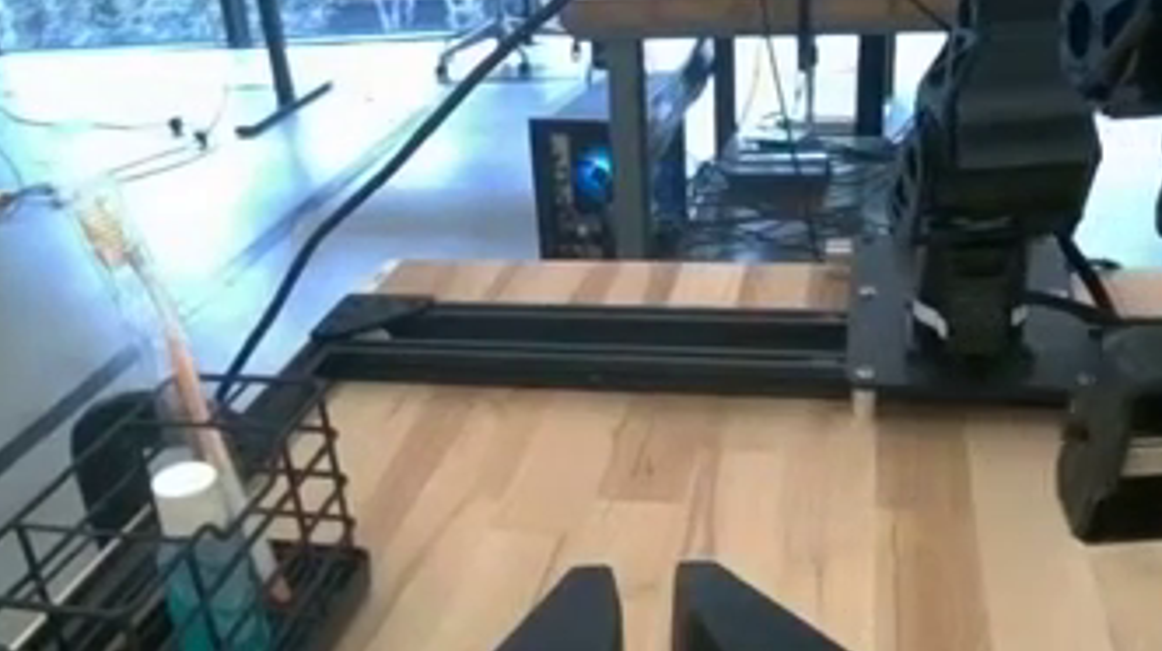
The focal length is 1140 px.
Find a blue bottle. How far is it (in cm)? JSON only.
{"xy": [218, 610], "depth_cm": 39.9}
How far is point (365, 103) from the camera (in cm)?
466.2
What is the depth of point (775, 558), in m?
0.487
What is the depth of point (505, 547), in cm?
51.4
